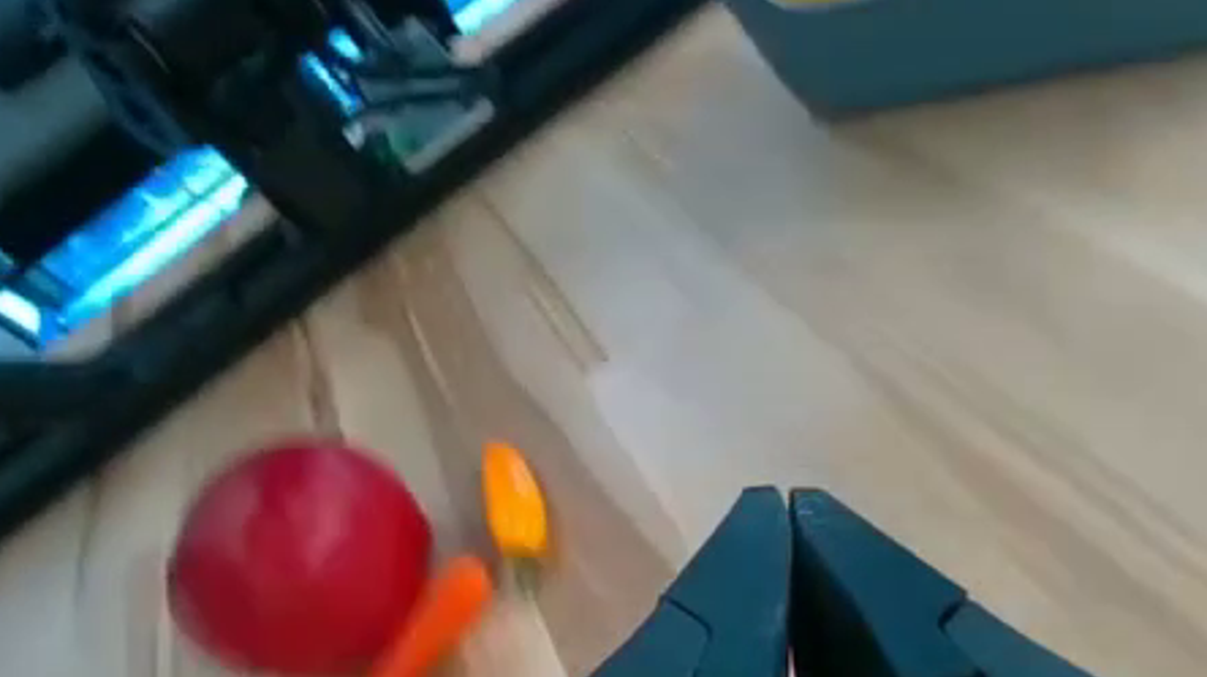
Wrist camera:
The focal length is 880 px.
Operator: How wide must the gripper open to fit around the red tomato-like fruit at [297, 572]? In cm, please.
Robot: Roughly 6.8cm.
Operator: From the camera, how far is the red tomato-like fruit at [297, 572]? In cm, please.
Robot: I'd estimate 23.2cm.
